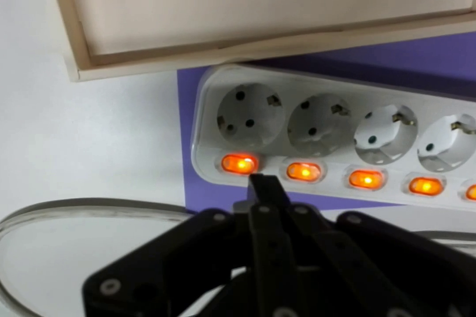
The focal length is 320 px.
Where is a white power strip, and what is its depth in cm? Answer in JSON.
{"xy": [286, 117], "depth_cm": 18.7}
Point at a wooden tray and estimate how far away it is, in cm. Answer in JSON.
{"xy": [133, 36], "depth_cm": 19.8}
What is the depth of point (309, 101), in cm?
20.2
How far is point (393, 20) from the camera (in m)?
0.203
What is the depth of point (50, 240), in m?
0.253
